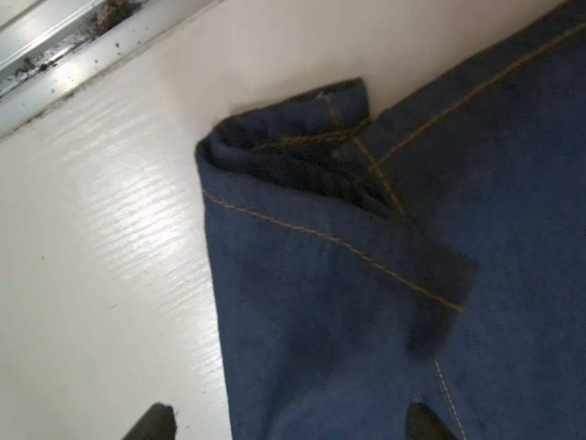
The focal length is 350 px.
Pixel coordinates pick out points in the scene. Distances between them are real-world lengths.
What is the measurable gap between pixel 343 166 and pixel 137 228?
0.274 ft

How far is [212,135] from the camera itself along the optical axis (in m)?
0.119

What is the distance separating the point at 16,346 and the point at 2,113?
0.094 m

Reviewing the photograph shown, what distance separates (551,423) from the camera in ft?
0.583

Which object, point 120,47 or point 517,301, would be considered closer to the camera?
point 120,47

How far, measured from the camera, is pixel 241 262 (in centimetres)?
13.3

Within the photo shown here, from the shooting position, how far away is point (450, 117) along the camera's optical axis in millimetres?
115

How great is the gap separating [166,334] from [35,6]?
13.0cm

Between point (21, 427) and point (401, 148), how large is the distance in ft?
0.697

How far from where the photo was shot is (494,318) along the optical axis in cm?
15.7

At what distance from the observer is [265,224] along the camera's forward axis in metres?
0.121

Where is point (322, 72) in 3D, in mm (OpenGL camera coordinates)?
(10, 48, -122)

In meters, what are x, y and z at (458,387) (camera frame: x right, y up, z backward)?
(0.079, -0.075, -0.167)

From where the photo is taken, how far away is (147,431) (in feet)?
0.260

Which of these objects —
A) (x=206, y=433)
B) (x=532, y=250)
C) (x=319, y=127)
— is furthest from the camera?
(x=206, y=433)

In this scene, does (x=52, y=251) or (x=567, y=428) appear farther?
(x=567, y=428)

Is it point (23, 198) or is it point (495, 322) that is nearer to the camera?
point (23, 198)

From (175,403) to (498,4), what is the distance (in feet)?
0.666

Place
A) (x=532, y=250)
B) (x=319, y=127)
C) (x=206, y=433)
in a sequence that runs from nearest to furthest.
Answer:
(x=319, y=127) → (x=532, y=250) → (x=206, y=433)

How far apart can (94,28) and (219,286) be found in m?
0.105

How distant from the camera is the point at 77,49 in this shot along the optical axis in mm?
135

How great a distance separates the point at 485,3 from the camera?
0.118 meters

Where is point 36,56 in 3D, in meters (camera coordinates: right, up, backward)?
(-0.100, 0.059, -0.136)
